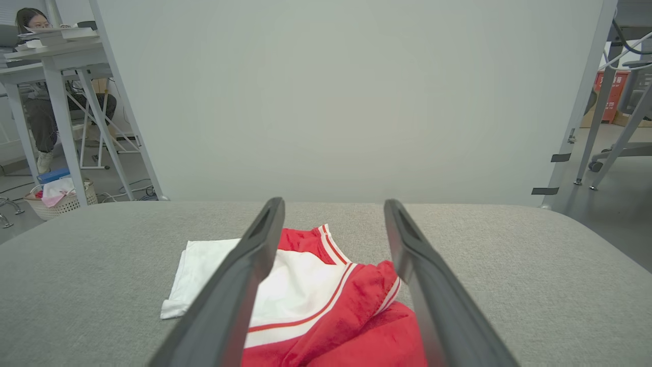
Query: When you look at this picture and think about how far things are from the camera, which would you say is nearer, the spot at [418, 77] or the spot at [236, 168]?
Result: The spot at [418, 77].
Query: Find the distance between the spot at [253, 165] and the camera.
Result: Approximately 0.751 m.
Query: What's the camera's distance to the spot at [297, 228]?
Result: Approximately 0.404 m.
